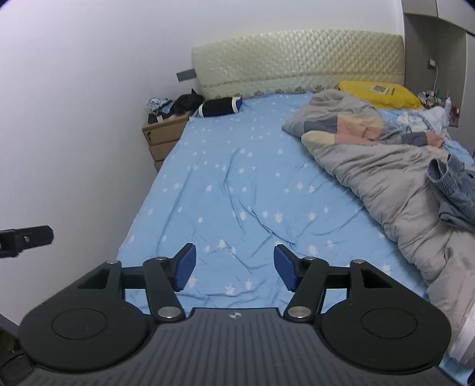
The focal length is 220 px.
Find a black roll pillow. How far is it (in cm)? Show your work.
Position in the image: (221, 107)
Edge pixels: (196, 110), (242, 104)
Apparent span = sqrt((242 - 196)^2 + (110 - 104)^2) = 46 px
Real span ≈ 32.6 cm
Depth = focal length * real span / apparent span = 220 * 32.6 / 46 = 155.9 cm
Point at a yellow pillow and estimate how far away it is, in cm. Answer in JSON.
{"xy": [383, 92], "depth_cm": 117.2}
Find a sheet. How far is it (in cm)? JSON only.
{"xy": [237, 178], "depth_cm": 90.2}
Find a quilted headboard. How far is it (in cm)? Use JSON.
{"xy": [297, 65], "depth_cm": 139.6}
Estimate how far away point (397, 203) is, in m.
0.505
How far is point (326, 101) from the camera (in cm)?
119.8
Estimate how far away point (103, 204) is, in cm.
117.3
